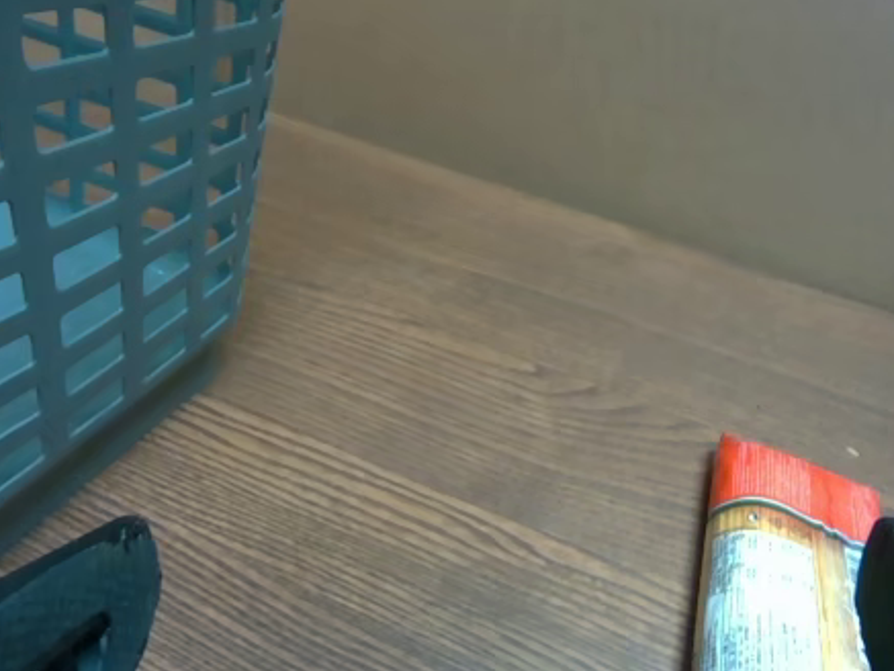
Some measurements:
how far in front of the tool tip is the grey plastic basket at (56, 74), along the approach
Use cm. 11.0 cm.
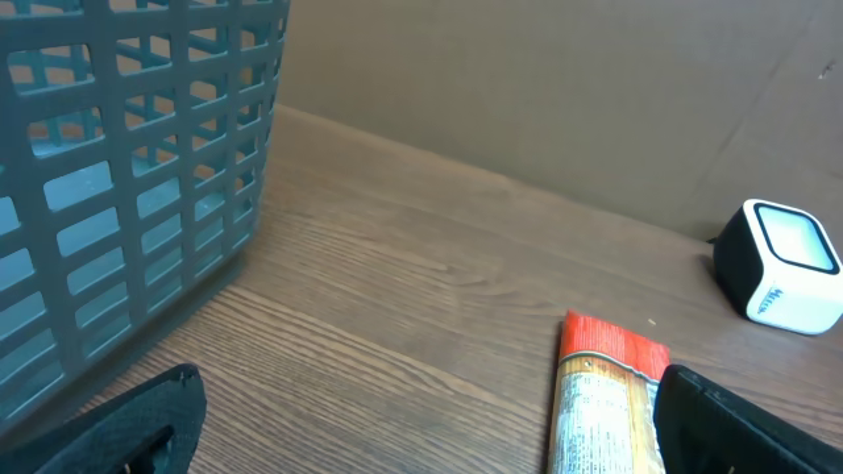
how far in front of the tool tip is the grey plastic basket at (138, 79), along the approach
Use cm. 11.0 cm.
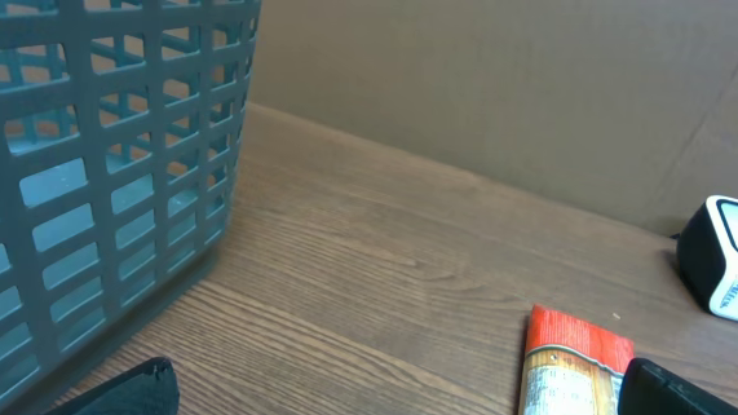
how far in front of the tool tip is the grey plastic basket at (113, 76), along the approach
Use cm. 11.0 cm.
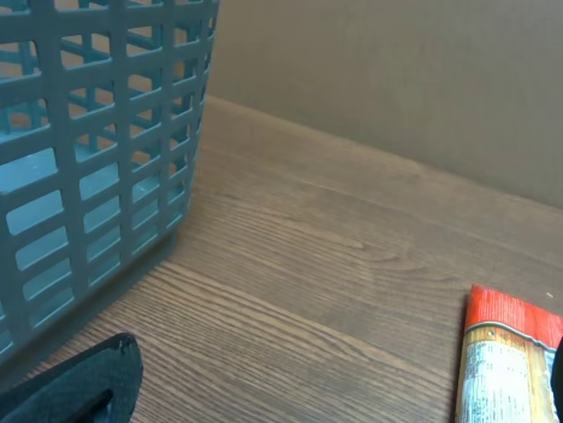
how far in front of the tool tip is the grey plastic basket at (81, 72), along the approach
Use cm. 11.0 cm.
